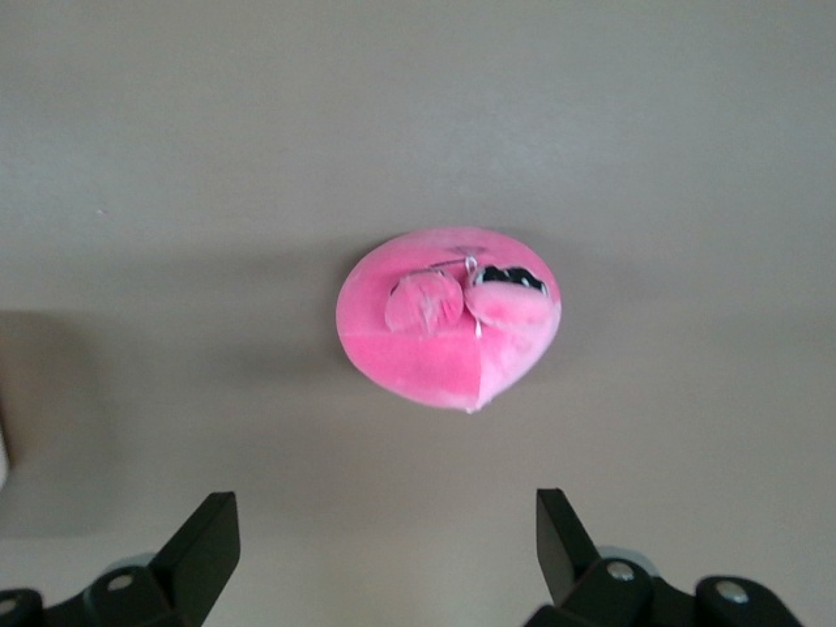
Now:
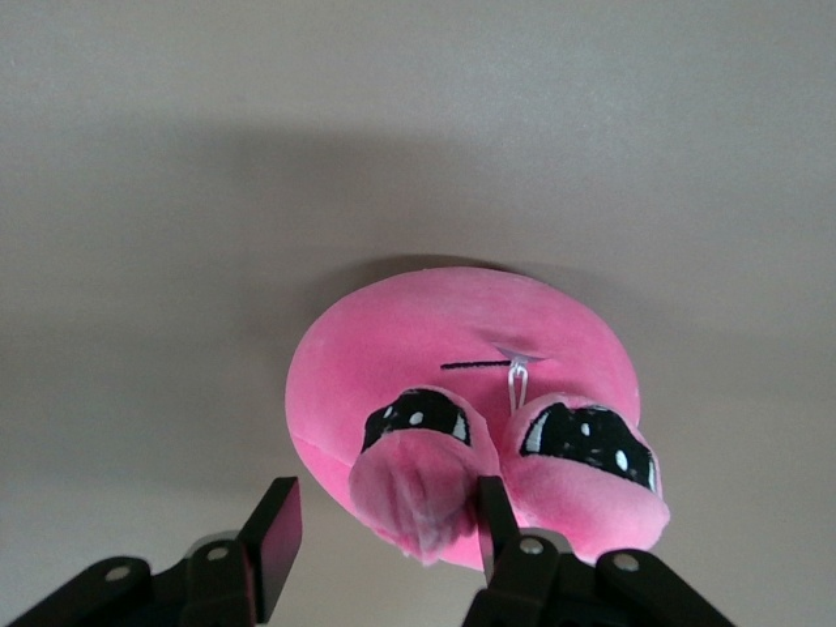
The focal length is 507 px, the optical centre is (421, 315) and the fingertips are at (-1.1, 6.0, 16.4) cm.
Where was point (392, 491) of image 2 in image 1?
[407, 301]
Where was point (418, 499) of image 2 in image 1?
[421, 297]
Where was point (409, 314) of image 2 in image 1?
[406, 246]
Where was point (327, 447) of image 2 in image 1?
[368, 330]
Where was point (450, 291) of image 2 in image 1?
[429, 235]
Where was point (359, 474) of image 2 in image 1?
[389, 305]
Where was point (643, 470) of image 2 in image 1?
[537, 286]
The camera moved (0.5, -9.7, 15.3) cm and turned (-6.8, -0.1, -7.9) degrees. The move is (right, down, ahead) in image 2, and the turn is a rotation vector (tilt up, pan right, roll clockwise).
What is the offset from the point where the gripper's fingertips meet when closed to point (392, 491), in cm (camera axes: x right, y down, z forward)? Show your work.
Same point in image 1: (407, 301)
Lens distortion: small
Without the rotation = (407, 301) rotated by (6.8, 0.1, 7.9) degrees = (414, 239)
Parallax in y = 239 − 491 = -252 px
Pixels from centre = 239 − 315 = -76 px
Depth = (focal length × move down − pixels from centre × move ahead) / parallax = (507 × (-9.7) − (-76) × 15.3) / (-252) = (-4917.9 − (-1162.8)) / (-252) = -3755.1 / (-252) = 14.9 cm
Right of the camera = (x − centre x) × depth / focal length = (392 − 421) × 14.9 / 507 = -0.9 cm
Down from the camera = (y − centre y) × depth / focal length = (491 − 315) × 14.9 / 507 = 5.2 cm
Offset = (right, down, depth) − fingertips = (-0.9, 5.2, 14.9) − (-1.1, 6.0, 16.4) = (0.2, -0.8, -1.5) cm
Between the fingers? yes
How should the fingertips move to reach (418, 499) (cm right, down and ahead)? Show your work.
Same point in image 1: (421, 297)
Lens distortion: small
Without the rotation = (421, 297) rotated by (6.8, 0.1, 7.9) degrees = (429, 237)
Parallax in y = 237 − 499 = -262 px
Pixels from centre = 237 − 315 = -78 px
Depth = (focal length × move down − pixels from centre × move ahead) / parallax = (507 × (-9.7) − (-78) × 15.3) / (-262) = (-4917.9 − (-1193.4)) / (-262) = -3724.5 / (-262) = 14.2 cm
Right of the camera = (x − centre x) × depth / focal length = (418 − 421) × 14.2 / 507 = -0.1 cm
Down from the camera = (y − centre y) × depth / focal length = (499 − 315) × 14.2 / 507 = 5.2 cm
Offset = (right, down, depth) − fingertips = (-0.1, 5.2, 14.2) − (-1.1, 6.0, 16.4) = (1.0, -0.8, -2.2) cm
Between the fingers? maybe
